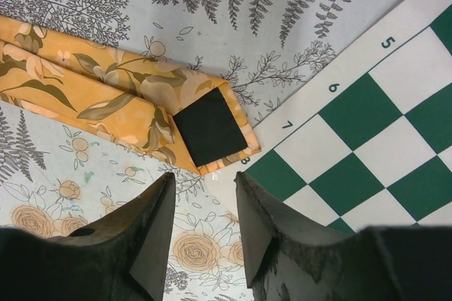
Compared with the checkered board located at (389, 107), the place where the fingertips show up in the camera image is lower.
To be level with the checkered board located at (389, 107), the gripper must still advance 0.051 m.
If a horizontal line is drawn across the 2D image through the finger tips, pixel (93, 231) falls below it.
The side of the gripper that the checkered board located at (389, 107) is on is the right.
